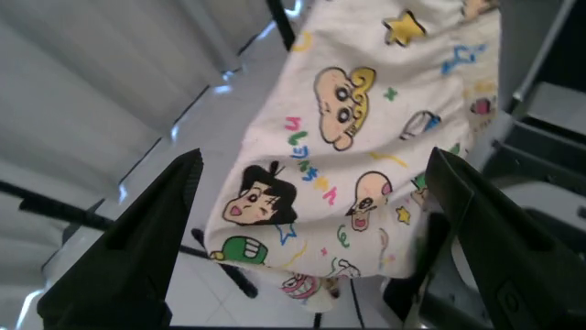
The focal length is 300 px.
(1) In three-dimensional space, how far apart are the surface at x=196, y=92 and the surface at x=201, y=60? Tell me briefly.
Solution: Close to 0.20 metres.
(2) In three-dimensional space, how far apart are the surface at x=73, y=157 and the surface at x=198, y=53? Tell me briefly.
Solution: Close to 0.75 metres.
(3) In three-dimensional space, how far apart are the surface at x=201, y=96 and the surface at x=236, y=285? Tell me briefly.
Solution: Close to 1.04 metres.
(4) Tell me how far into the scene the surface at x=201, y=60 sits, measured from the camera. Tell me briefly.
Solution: 1.50 metres or so.
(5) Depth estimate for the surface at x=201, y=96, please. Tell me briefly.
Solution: Close to 1.67 metres.
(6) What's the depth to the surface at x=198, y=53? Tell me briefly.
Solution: The surface at x=198, y=53 sits about 1.47 metres away.
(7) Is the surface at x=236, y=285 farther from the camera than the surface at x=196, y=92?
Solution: No
